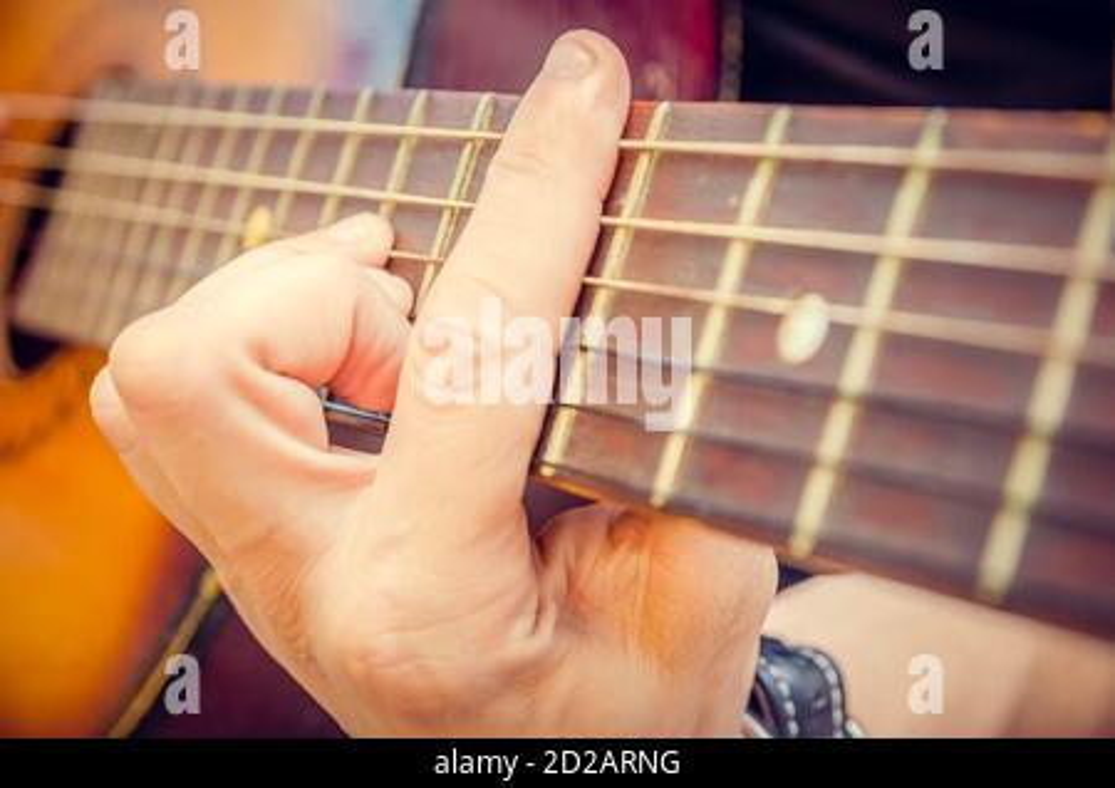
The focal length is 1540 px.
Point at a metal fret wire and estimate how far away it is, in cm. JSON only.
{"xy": [861, 350], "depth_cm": 15.8}
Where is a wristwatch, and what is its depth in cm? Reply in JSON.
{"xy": [796, 695], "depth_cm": 24.5}
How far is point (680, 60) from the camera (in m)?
0.268
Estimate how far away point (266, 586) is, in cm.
19.3
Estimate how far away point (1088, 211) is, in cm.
14.8
